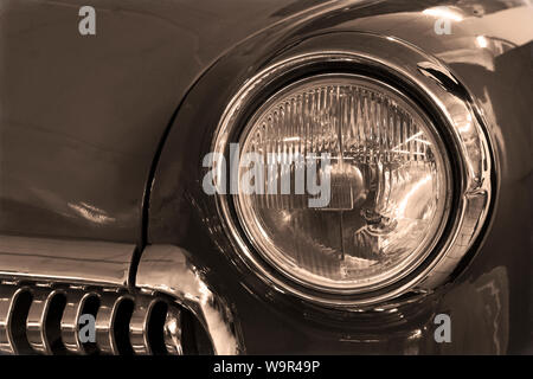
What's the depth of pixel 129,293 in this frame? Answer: 74.3 centimeters
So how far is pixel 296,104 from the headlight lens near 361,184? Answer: 8.4 centimeters
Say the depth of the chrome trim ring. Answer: 71.4 centimeters
